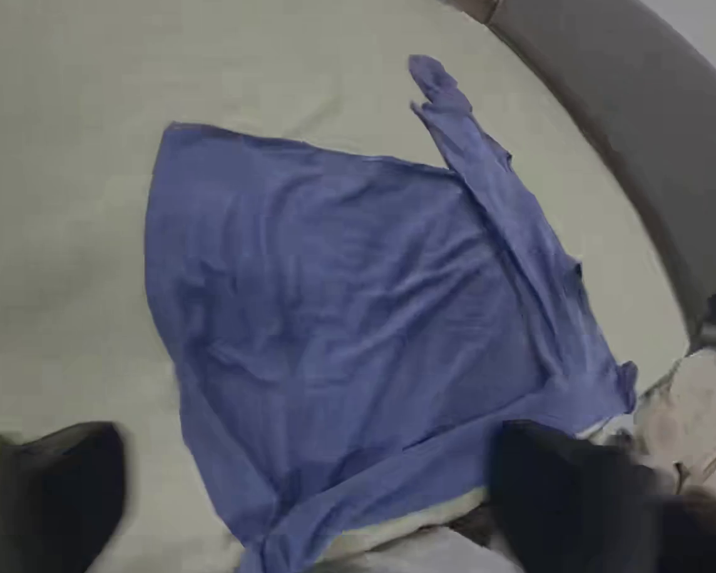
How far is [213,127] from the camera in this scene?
0.33 metres

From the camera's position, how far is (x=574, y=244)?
0.56 m

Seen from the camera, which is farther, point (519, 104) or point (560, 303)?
point (519, 104)

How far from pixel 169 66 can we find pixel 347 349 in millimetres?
402

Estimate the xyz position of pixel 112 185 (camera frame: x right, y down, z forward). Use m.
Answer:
(-0.217, -0.089, 0.258)

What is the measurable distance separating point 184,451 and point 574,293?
51.6 cm

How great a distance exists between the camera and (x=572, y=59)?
937 millimetres

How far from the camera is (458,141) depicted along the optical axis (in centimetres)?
51.0

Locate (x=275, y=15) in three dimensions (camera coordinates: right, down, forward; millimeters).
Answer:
(-135, -496, 512)

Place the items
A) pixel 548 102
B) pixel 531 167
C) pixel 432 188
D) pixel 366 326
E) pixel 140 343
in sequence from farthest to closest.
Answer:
pixel 548 102
pixel 531 167
pixel 432 188
pixel 366 326
pixel 140 343

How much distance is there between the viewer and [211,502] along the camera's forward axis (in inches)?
8.19

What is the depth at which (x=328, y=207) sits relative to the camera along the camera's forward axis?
348 millimetres

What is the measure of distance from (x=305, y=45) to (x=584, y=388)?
66.1cm

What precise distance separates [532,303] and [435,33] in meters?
0.83

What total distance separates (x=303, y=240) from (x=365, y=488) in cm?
21.9

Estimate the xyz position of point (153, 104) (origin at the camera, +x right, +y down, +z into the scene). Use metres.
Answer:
(-0.221, -0.200, 0.312)

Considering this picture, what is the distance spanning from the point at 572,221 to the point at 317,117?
51.3 centimetres

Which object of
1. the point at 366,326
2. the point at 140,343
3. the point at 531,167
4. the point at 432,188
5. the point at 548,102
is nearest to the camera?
the point at 140,343

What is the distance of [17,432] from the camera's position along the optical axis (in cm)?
15.6

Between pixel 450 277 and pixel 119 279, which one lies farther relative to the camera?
pixel 450 277

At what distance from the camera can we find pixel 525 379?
1.212 ft

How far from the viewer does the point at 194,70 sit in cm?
36.0

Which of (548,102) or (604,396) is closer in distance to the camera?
(604,396)
